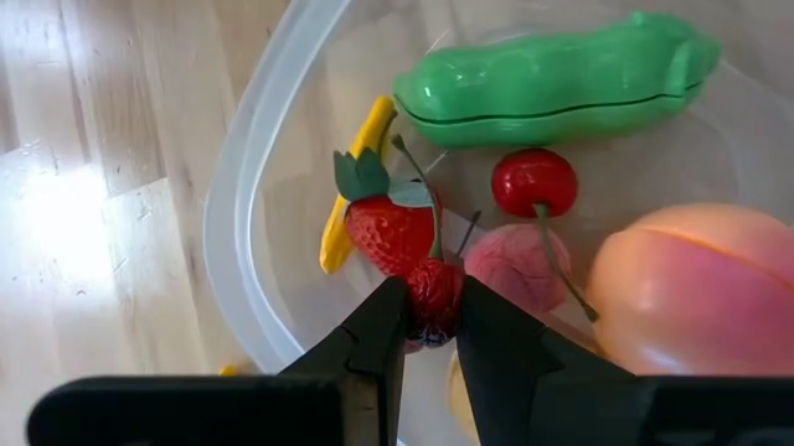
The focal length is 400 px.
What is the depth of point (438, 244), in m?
0.117
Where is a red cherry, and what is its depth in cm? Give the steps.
Pixel: (534, 179)
Endpoints: (491, 183), (577, 183)
Size in pixels = 577 - 491 = 86 px
True size ≈ 2.4 cm
Distance from the camera = focal length × true size / size in pixels = 400 × 2.4 / 86 = 11.2 cm
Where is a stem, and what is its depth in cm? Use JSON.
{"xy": [541, 208], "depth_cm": 11.4}
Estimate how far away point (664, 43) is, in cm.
10.0
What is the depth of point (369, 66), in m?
0.153
